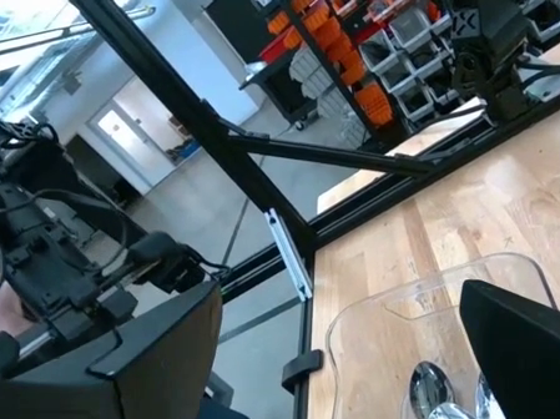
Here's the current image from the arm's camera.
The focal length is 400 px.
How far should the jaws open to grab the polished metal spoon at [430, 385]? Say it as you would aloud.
Four centimetres.
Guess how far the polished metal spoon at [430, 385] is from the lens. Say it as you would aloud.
Thirty-four centimetres.
